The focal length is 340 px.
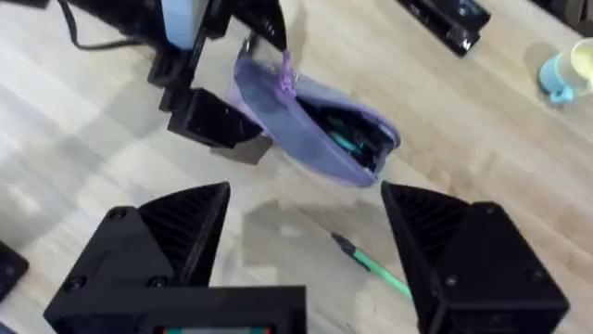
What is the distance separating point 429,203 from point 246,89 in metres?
0.295

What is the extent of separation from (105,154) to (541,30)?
633 millimetres

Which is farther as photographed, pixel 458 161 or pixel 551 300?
pixel 458 161

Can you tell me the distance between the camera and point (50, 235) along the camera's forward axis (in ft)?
1.363

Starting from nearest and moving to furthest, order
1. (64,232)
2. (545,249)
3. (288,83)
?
1. (288,83)
2. (64,232)
3. (545,249)

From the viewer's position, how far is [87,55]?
44.6cm

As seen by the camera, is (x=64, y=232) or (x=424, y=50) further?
(x=424, y=50)

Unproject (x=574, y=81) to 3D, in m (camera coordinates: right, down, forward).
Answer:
(0.347, -0.103, 0.429)

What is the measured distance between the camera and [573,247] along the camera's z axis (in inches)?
18.05

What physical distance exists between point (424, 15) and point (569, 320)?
0.454 metres

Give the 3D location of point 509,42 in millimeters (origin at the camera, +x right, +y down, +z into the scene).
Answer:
(302, -174, 490)

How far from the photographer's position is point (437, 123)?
0.467 metres

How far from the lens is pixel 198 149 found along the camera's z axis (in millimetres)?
440

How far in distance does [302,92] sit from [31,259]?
0.384m

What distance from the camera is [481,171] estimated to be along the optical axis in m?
0.463

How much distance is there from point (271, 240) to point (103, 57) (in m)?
0.327

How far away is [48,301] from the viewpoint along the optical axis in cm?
40.7

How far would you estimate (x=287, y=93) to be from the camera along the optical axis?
0.362 m

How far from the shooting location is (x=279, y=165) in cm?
44.5

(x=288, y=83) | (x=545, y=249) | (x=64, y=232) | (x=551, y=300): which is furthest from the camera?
(x=545, y=249)

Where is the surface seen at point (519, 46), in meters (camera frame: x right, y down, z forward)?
(0.317, -0.167, 0.490)

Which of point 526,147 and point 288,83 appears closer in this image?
point 288,83

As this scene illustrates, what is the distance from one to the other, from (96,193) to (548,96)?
2.059 feet
